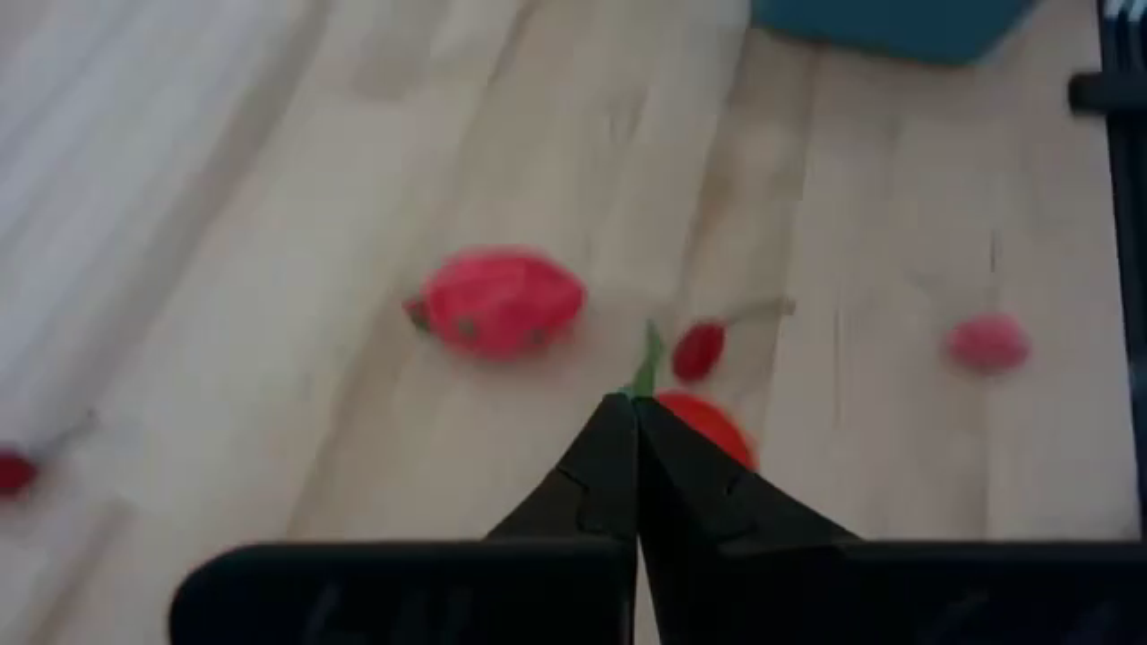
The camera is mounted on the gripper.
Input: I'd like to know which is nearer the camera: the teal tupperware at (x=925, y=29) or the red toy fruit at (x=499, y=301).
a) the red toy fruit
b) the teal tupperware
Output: a) the red toy fruit
